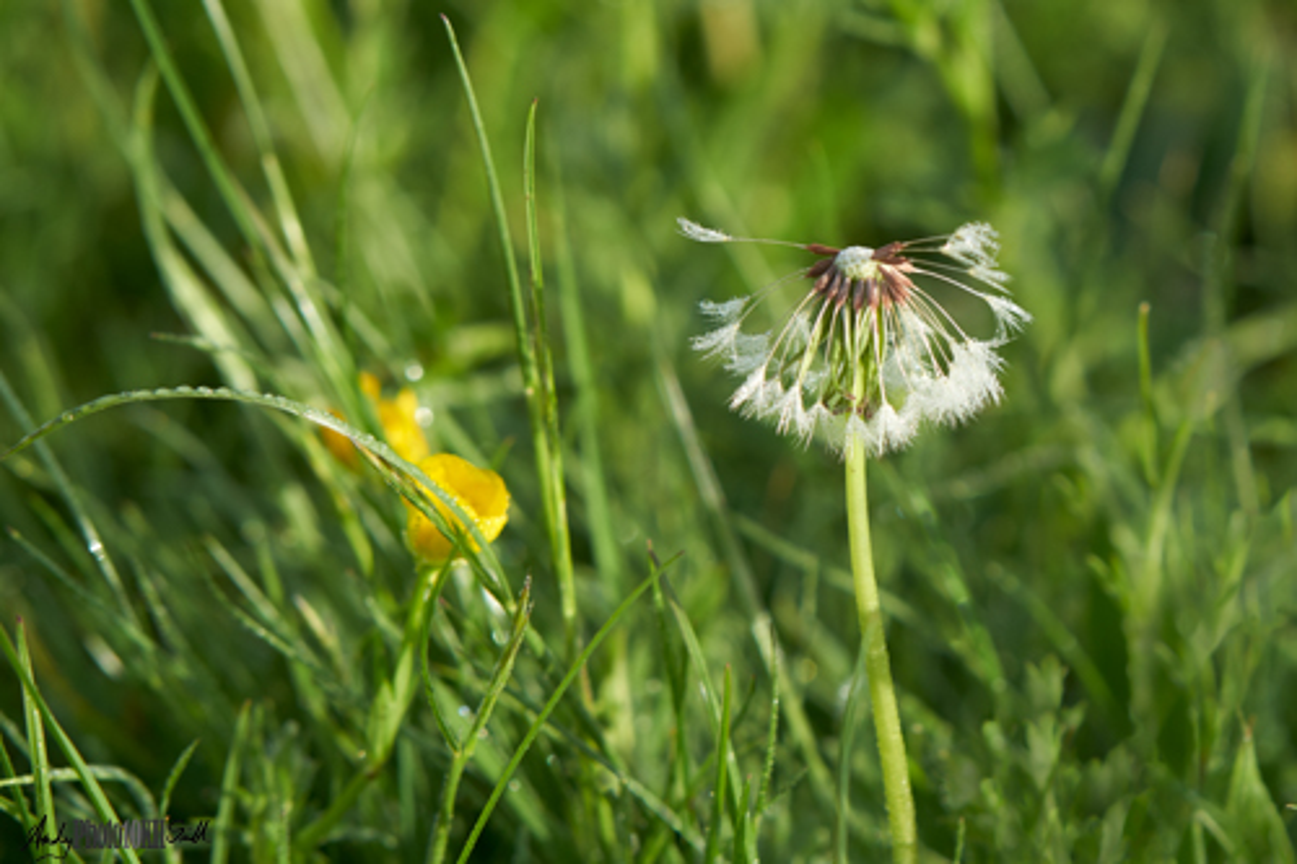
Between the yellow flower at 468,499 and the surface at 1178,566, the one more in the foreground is the yellow flower at 468,499.
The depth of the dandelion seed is 18.0cm.
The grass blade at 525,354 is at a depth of 20.7cm.
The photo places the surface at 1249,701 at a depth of 24.5cm.
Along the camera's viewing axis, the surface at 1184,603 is 25.5cm out.
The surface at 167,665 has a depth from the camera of 23.4cm.
